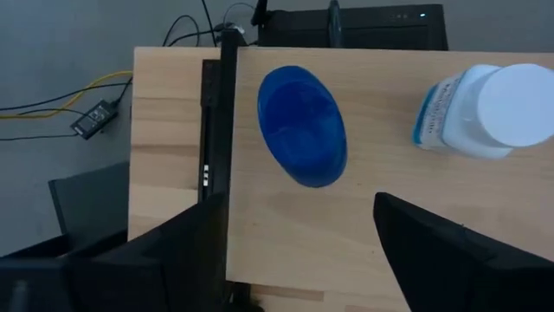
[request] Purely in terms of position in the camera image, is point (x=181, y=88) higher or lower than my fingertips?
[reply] higher
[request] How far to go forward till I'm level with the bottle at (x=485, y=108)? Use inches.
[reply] 1.4
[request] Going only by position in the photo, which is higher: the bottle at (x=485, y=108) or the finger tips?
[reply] the bottle at (x=485, y=108)
